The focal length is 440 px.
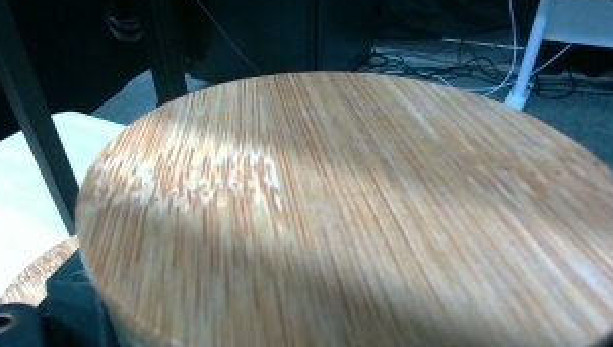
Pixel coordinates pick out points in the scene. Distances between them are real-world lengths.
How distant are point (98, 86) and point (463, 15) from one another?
1395 mm

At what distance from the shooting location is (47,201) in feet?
1.09

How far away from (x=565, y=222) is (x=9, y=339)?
0.303ft

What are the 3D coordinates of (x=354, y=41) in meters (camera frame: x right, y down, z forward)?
(0.181, -0.514, 1.781)

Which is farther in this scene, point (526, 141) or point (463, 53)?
point (463, 53)

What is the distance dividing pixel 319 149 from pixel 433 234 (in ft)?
0.10

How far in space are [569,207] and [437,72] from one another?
6.456 ft

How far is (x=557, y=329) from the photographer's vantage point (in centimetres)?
5.6

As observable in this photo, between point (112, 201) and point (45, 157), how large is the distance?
0.13 meters

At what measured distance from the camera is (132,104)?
1.53 m

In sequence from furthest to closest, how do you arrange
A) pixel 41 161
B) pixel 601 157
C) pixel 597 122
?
pixel 597 122 > pixel 601 157 > pixel 41 161

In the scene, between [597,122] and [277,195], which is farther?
[597,122]

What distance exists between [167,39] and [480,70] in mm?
1255

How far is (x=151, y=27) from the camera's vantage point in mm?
1384

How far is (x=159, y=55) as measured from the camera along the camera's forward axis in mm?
1430

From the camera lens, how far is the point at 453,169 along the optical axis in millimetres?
86

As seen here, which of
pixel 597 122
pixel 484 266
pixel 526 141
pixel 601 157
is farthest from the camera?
pixel 597 122

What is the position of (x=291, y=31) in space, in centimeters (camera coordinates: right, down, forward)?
(-5.4, -46.5, 147.9)

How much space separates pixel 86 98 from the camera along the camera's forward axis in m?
1.38

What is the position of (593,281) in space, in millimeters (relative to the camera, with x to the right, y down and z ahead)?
(40, 15, 64)

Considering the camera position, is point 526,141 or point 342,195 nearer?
point 342,195

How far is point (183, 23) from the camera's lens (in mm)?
1467

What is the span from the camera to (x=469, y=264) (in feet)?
0.21
